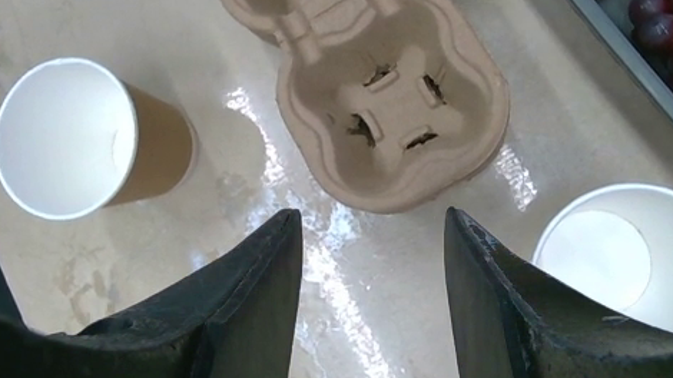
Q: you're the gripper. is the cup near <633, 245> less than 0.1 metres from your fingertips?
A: No
